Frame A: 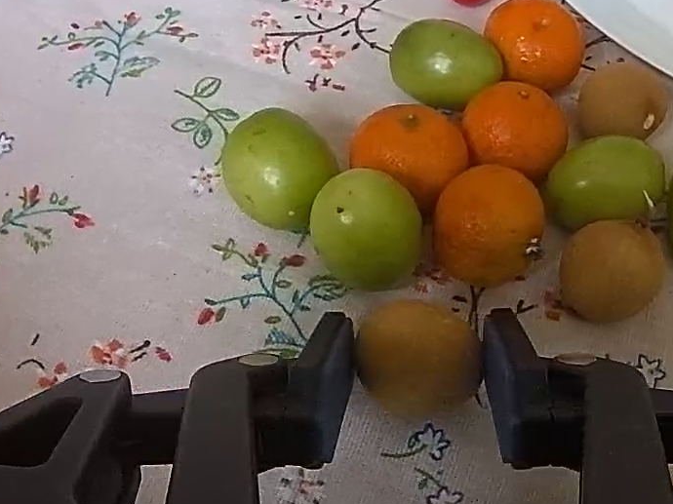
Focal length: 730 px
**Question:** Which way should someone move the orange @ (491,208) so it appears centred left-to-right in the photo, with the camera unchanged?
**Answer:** left

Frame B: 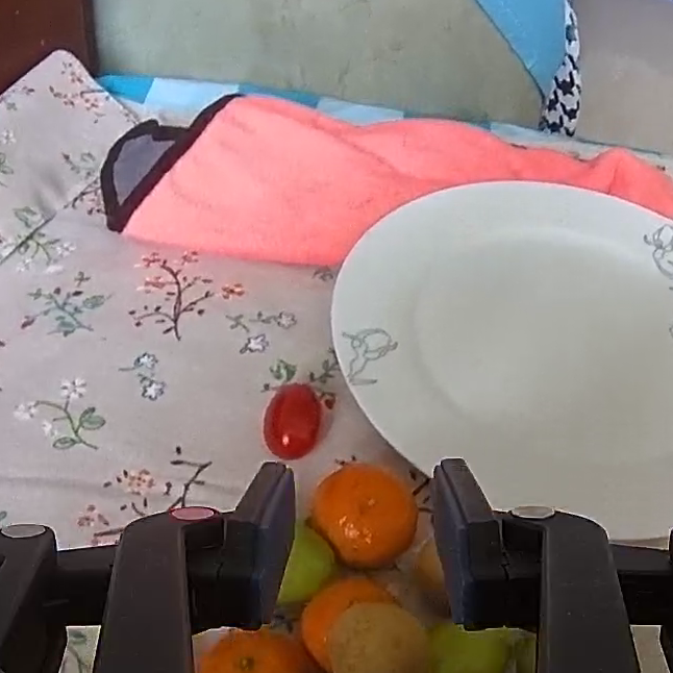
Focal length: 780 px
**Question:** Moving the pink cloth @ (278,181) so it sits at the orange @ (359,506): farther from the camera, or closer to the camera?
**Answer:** closer

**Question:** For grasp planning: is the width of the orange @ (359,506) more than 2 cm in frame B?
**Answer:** yes

